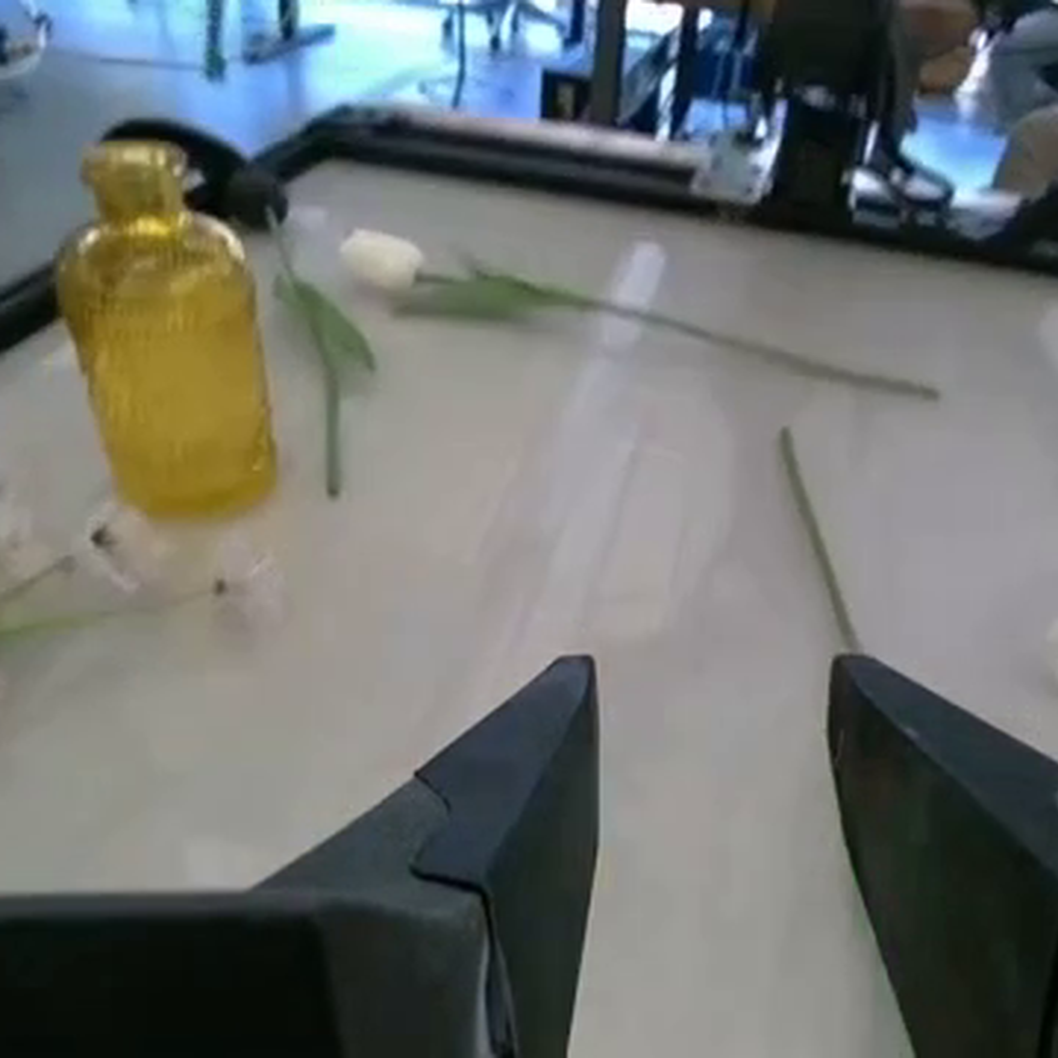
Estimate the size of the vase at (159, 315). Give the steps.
True span ≈ 13.3 cm
Edge pixels: (137, 141), (185, 520)
Apparent span = √((185 - 137)² + (520 - 141)²) = 382 px
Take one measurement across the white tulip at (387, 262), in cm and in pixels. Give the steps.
True span ≈ 4.4 cm
Edge pixels: (339, 248), (418, 271)
Apparent span = √((418 - 339)² + (271 - 248)²) = 82 px
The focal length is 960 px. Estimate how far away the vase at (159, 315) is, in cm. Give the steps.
Distance from the camera = focal length · true span / apparent span = 960 · 13.3 / 382 = 33.4 cm
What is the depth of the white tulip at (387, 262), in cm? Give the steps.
Distance from the camera = focal length · true span / apparent span = 960 · 4.4 / 82 = 51.5 cm
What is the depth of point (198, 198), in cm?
59.2
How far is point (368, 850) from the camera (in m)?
0.06
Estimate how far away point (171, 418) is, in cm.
33.9
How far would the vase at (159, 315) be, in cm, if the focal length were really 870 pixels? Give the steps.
Distance from the camera = focal length · true span / apparent span = 870 · 13.3 / 382 = 30.3 cm
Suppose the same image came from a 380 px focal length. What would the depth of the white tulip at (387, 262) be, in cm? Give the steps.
Distance from the camera = focal length · true span / apparent span = 380 · 4.4 / 82 = 20.4 cm
